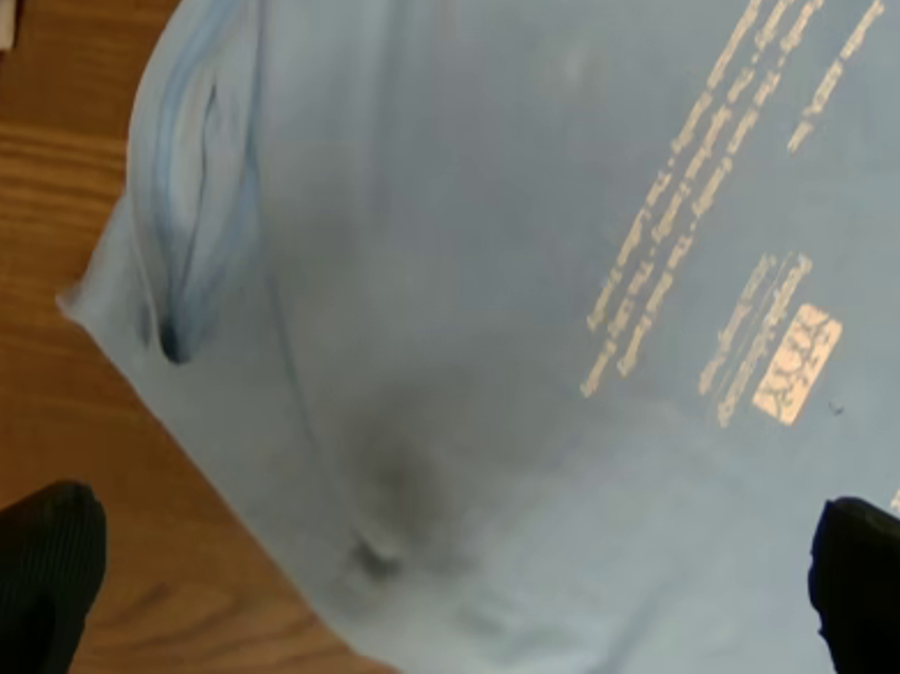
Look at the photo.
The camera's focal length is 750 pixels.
Query: I want to know how far the blue cloth at pixel (652, 228) is from the camera. In millimeters, please.
Result: 260
Query: Estimate how far the blue cloth at pixel (652, 228) sits to the left or right of the gripper tips. In millimeters, please. Positive means right.
Result: 66
